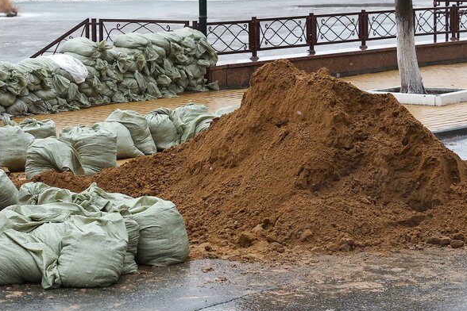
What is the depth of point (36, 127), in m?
9.965
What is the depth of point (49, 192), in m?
6.859
